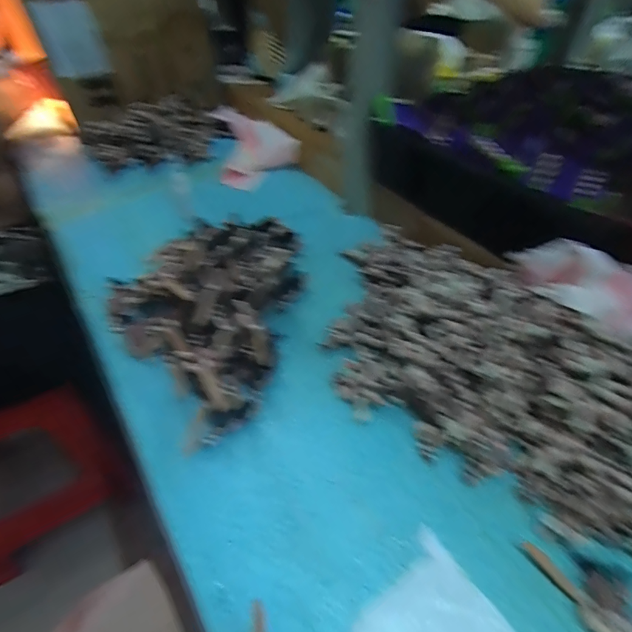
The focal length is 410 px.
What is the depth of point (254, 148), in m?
0.748
